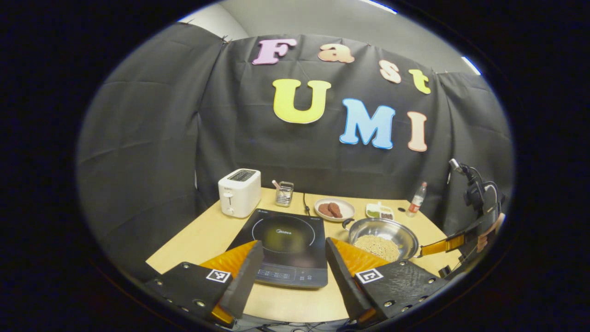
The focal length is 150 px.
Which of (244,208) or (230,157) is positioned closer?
(244,208)

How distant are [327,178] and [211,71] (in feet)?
4.122

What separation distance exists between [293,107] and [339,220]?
0.739 m

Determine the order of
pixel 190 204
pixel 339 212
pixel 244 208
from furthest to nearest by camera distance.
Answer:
pixel 190 204 > pixel 339 212 > pixel 244 208

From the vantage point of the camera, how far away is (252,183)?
58.9 cm

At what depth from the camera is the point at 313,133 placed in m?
0.840

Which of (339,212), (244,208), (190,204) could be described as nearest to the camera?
(244,208)

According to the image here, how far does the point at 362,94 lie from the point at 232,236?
42.42 inches

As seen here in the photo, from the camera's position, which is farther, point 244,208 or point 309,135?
point 309,135

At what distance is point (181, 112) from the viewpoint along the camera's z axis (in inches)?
25.19

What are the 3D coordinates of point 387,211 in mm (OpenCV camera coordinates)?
(527, 273, 685)

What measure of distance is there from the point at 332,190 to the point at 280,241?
603 mm

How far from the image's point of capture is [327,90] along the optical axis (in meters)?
0.761

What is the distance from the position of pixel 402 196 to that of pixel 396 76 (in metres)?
1.031

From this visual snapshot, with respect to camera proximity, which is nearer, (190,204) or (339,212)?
(339,212)

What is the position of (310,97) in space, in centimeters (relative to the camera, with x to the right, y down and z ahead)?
(9.1, -49.0, 78.2)

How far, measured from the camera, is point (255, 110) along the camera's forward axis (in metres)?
0.826

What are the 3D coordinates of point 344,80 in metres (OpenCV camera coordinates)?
(0.312, -0.642, 0.729)

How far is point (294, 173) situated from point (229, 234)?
57.7 cm

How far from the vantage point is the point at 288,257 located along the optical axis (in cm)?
33.8

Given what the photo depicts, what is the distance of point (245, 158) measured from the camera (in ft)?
2.985

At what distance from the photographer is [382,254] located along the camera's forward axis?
37.7 cm

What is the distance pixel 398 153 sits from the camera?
819 mm
